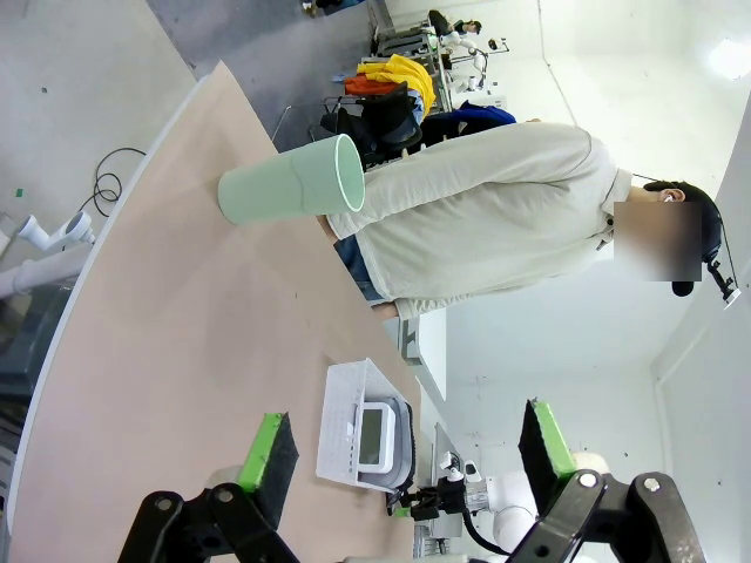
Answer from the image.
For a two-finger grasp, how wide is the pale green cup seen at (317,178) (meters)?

The pale green cup seen at (317,178): about 0.07 m.

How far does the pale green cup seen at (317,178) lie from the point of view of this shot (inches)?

Looks like 17 in.

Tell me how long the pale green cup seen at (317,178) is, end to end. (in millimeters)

Somewhere around 171 mm.

